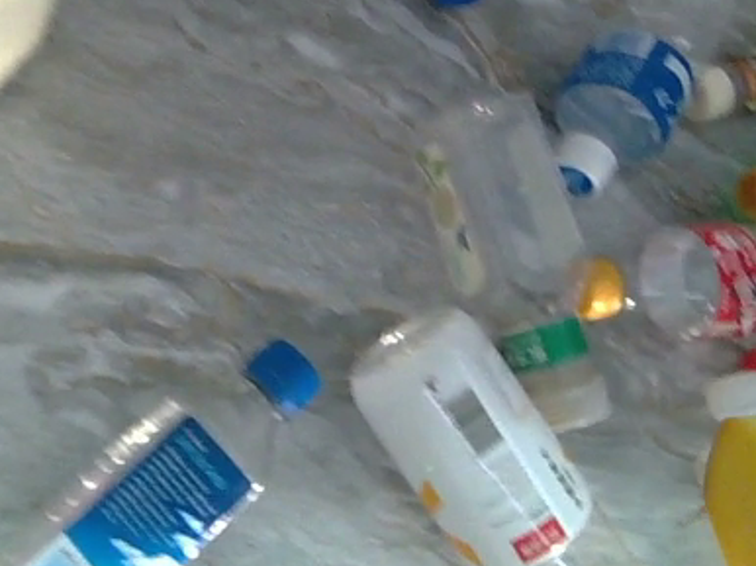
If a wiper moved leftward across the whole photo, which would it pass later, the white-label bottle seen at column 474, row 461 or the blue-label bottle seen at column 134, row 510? the blue-label bottle
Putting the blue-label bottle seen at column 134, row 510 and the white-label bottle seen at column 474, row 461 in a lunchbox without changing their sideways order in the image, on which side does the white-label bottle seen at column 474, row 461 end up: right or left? right
